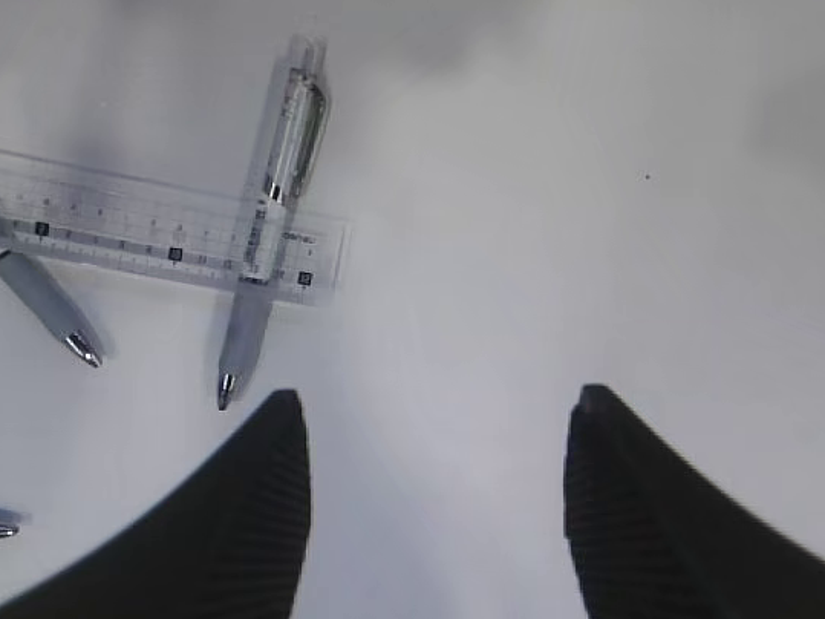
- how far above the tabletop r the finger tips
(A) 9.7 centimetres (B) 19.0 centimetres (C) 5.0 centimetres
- B
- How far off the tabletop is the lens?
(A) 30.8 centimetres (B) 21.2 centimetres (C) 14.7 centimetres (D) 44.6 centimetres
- A
